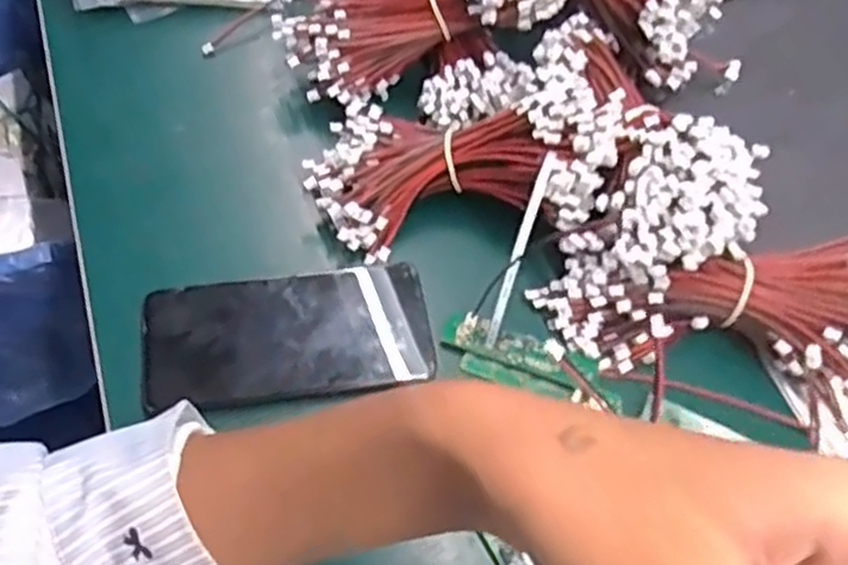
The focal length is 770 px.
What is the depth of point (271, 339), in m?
0.422
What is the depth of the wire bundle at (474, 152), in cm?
44.8
